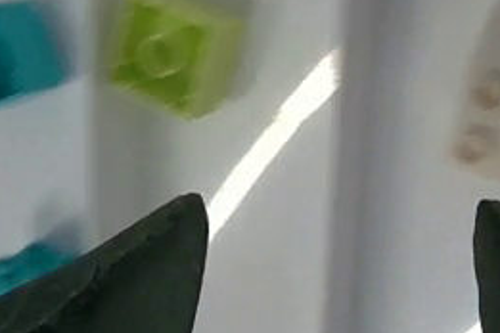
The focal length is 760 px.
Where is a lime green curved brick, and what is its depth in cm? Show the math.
Location: (177, 48)
Endpoints: (116, 28), (231, 76)
Size in pixels = √((231 − 116)² + (76 − 28)²) = 125 px
Real size ≈ 3.7 cm
Distance from the camera = focal length × real size ÷ size in pixels = 760 × 3.7 ÷ 125 = 22.5 cm
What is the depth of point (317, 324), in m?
0.251
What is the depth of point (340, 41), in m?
0.227
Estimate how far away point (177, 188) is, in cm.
25.8
